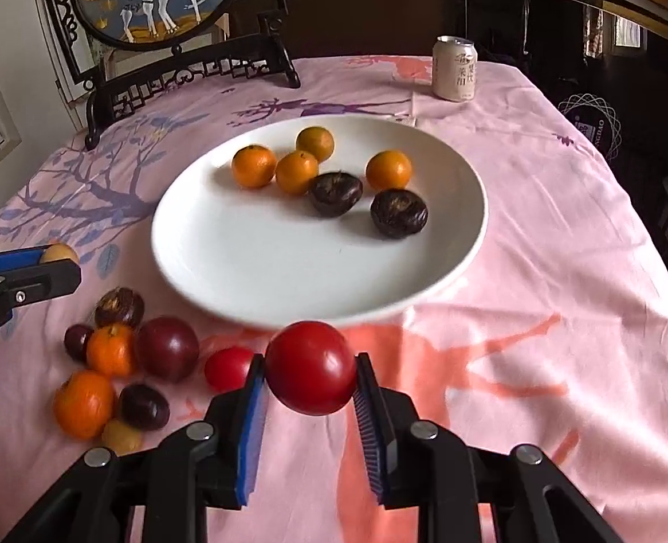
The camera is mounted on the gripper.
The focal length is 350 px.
- I want to know how far the red tomato at (311,375) is from the drink can at (454,67).
- 465 mm
- Which of the red tomato at (311,375) or the plate at (261,291) is the shorter distance from the camera?
- the red tomato
- distance from the small tomato at (230,367) to pixel (529,226)?
- 242 mm
- Say the depth of the drink can at (454,67).
- 404 mm
- What's the distance from my viewpoint to the small tomato at (230,367)?
- 175 mm
